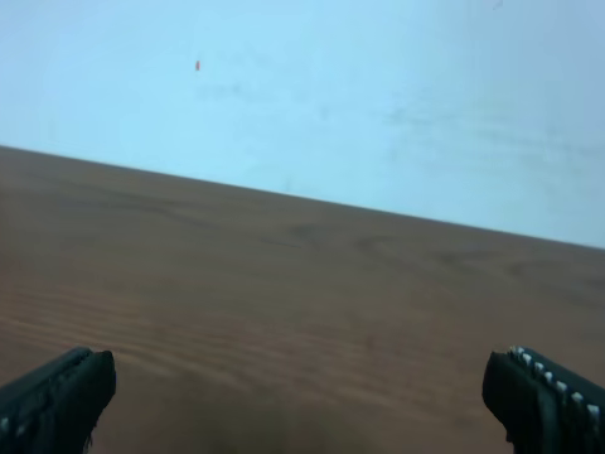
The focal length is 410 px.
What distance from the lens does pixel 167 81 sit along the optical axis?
0.57m

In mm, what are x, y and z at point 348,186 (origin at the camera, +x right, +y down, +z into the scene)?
(69, -61, 615)

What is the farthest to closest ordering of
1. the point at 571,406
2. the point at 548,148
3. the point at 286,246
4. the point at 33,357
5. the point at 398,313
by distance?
the point at 548,148, the point at 286,246, the point at 398,313, the point at 33,357, the point at 571,406

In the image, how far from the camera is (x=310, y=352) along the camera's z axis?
14.56 inches

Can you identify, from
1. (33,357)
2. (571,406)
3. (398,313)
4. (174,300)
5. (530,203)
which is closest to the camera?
(571,406)

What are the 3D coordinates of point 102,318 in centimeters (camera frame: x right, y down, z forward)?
(-18.1, 8.3, 37.0)

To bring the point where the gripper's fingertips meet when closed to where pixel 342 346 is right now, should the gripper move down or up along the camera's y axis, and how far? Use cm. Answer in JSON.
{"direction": "down", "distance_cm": 7.7}

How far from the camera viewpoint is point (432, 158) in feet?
1.91

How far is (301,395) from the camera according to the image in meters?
0.33

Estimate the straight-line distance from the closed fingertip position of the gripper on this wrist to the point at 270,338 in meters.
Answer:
0.29

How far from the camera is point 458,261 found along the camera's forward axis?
1.755 ft

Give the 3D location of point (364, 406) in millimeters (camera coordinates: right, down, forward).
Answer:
(50, 145, 329)

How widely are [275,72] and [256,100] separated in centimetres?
4.6

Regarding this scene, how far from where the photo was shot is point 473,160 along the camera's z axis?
1.891ft

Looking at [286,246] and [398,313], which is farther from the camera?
[286,246]

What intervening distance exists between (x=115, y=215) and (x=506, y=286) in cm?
49.7

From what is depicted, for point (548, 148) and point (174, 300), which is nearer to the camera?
point (174, 300)

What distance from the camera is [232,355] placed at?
0.35m

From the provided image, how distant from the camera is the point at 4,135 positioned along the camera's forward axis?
63.8 cm

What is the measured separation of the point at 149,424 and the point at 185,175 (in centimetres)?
41.5

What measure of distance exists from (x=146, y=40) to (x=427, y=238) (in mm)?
469

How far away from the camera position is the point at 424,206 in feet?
2.03

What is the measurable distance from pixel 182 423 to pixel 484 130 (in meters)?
0.50

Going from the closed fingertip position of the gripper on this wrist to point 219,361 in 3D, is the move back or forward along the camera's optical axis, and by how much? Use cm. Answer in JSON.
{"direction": "forward", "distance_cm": 25.3}

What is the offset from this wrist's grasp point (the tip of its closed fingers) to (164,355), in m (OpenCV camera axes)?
(-0.116, 0.074, 0.250)

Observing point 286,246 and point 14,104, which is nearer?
point 286,246

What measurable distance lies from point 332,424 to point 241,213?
0.32 meters
